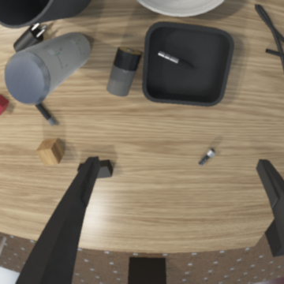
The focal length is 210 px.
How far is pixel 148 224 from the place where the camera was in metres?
0.505

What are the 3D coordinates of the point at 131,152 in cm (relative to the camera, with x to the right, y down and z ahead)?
(-1.7, 1.7, 37.6)

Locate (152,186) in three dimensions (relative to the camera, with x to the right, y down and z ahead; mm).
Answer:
(21, 90, 424)

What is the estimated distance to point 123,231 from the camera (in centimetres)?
53.2

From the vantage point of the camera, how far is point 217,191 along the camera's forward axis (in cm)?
42.4

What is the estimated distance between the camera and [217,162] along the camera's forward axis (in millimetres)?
378

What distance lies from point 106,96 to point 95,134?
74 mm

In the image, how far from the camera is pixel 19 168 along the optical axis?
1.393 feet

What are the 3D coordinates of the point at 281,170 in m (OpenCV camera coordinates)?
(0.296, 0.063, 0.383)

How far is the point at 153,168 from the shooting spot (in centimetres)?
39.5

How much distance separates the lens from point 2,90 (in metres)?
0.319

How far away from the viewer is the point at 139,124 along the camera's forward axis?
0.343 meters

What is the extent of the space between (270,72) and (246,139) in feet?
0.415

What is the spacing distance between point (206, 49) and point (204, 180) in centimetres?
25.4

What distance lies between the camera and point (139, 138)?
1.176ft
